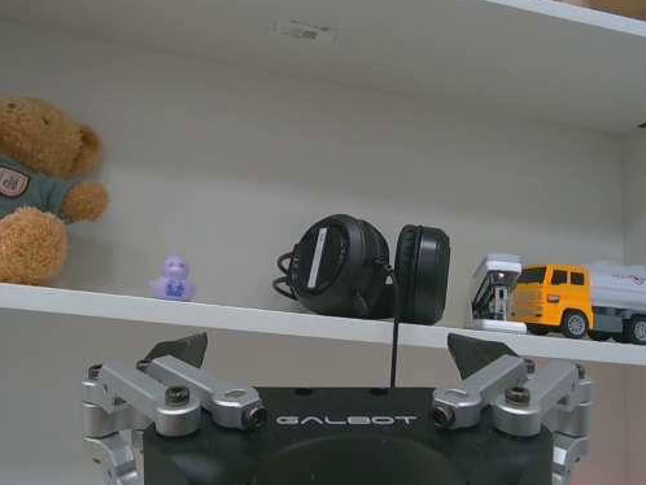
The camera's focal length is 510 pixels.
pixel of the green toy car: green toy car not visible
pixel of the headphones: (365,271)
